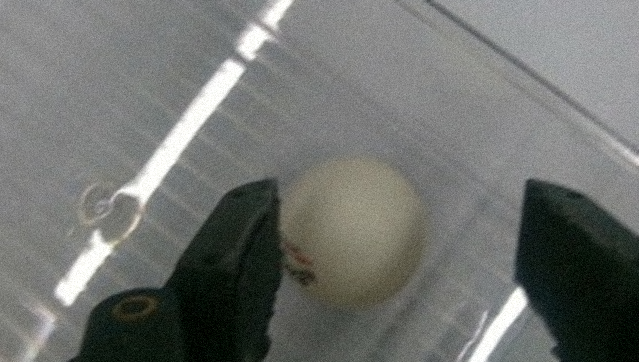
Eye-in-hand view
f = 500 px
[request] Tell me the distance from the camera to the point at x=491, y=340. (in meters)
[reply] 0.156
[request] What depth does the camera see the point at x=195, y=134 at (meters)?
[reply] 0.167
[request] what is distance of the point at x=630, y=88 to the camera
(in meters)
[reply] 0.159
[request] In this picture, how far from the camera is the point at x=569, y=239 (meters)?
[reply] 0.080
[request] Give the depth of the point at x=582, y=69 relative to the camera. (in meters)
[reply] 0.161
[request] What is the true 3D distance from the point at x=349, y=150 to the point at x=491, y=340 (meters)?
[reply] 0.077
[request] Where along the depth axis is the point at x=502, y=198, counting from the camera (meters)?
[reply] 0.160
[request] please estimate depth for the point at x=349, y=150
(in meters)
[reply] 0.163
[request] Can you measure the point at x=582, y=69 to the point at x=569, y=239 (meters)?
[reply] 0.105
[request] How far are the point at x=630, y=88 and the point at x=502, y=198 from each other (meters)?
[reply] 0.057
